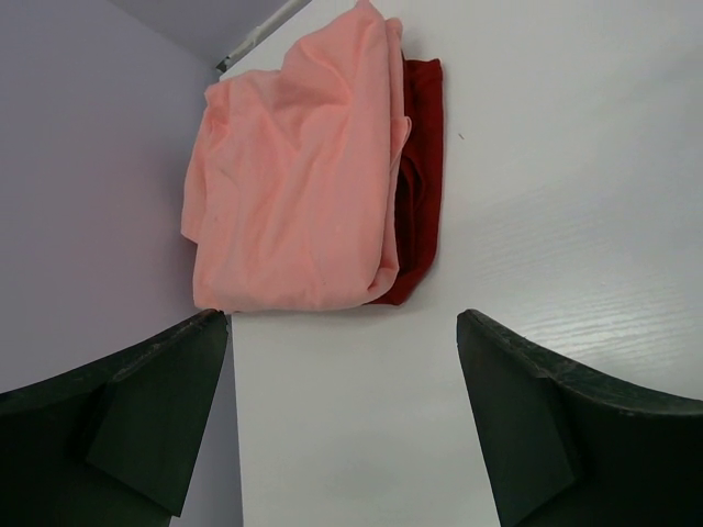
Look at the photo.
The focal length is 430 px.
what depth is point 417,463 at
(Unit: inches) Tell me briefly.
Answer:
The distance between the lens and point 417,463 is 12.0 inches.
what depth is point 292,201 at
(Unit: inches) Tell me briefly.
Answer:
The distance between the lens and point 292,201 is 13.9 inches.
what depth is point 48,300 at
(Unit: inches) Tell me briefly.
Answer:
The distance between the lens and point 48,300 is 13.9 inches.
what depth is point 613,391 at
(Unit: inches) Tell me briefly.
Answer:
The distance between the lens and point 613,391 is 3.0 inches.
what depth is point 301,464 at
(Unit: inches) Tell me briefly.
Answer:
The distance between the lens and point 301,464 is 14.4 inches.
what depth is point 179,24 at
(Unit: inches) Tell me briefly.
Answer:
The distance between the lens and point 179,24 is 20.8 inches.
